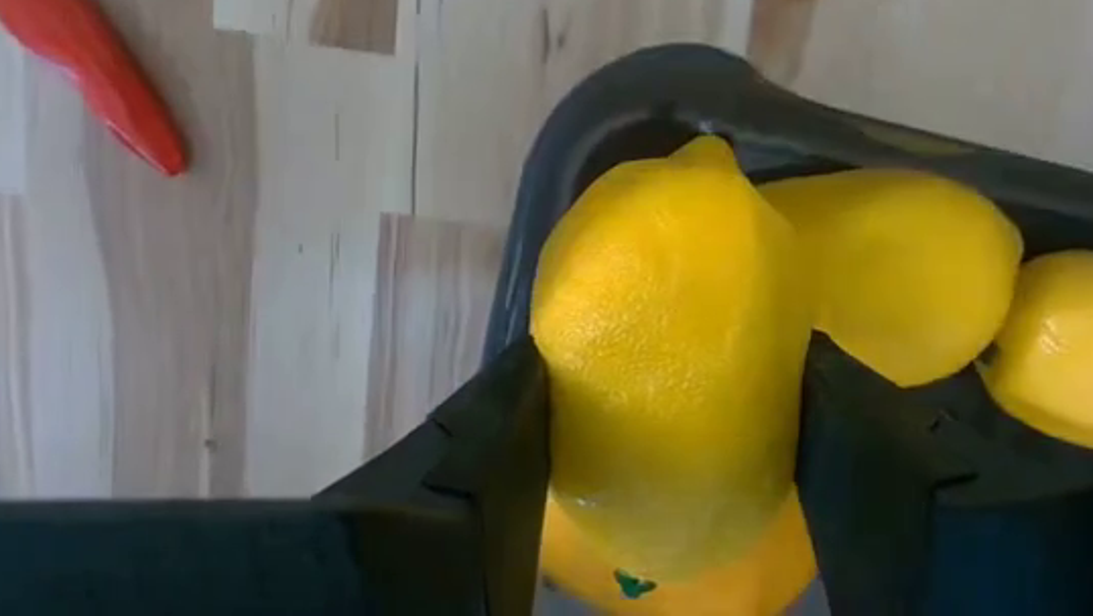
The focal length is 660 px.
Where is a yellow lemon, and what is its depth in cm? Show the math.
Pixel: (663, 356)
Opposite edges: (538, 350), (802, 367)
Span in pixels = sqrt((802 - 538)^2 + (367 - 350)^2) = 265 px
Real span: about 3.8 cm
Distance = focal length * real span / span in pixels = 660 * 3.8 / 265 = 9.5 cm
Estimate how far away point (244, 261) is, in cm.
17.2
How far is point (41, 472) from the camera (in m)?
0.18
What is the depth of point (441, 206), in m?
0.17
